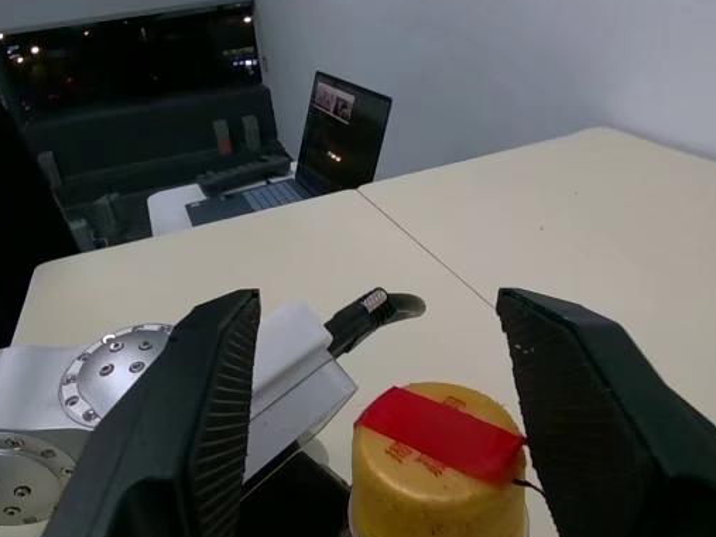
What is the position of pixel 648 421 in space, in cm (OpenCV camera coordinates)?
(3.2, 1.7, 6.5)

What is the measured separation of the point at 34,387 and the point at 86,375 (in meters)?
0.02

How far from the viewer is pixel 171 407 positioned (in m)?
0.07

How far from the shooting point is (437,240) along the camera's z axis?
560 millimetres

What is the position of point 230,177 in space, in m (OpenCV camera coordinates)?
(-0.243, -0.176, 1.067)

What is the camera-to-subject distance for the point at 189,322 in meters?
0.08

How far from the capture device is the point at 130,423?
6.4 cm

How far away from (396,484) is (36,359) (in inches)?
6.74

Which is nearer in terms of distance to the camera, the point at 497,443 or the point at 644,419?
the point at 644,419

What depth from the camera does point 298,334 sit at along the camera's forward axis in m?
0.16

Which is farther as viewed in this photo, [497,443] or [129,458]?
[497,443]

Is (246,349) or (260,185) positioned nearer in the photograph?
(246,349)

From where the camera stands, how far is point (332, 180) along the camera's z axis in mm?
983

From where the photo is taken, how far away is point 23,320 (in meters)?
0.51

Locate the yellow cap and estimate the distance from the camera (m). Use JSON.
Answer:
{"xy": [437, 481], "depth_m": 0.094}

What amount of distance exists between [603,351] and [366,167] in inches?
33.33

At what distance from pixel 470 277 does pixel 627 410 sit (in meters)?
0.44

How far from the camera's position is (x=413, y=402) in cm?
11.1
